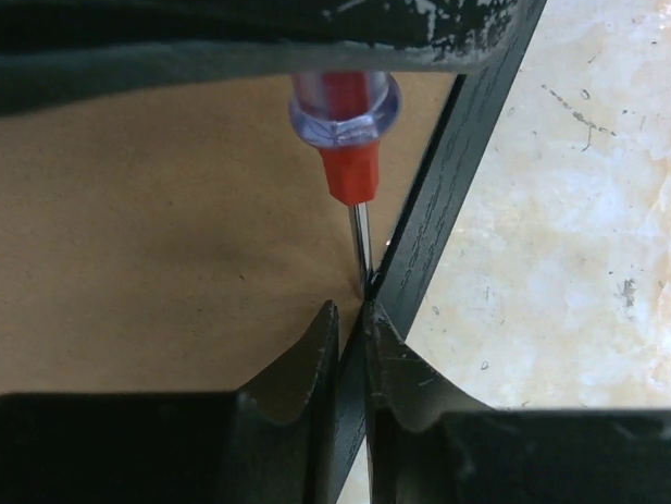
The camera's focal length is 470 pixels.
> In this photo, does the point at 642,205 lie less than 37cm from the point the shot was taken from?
Yes.
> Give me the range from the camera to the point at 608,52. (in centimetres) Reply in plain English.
Relative to the camera, the point at 608,52 sits at a depth of 15.9cm.
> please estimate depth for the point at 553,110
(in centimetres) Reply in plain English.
The estimated depth of the point at 553,110 from the camera is 16.0cm.
